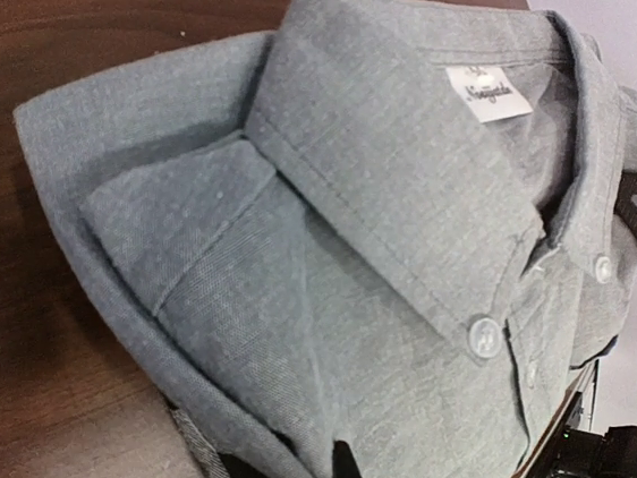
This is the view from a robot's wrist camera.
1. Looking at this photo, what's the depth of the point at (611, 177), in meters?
0.136 m, roughly.
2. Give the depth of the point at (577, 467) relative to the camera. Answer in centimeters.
I'd say 35.8 cm.
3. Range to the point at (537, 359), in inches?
It's 5.7 in away.
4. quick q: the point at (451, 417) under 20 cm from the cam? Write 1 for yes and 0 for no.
1
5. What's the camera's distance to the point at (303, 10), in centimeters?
Maybe 9.5 cm.
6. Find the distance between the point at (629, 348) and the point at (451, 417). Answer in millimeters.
~610 mm
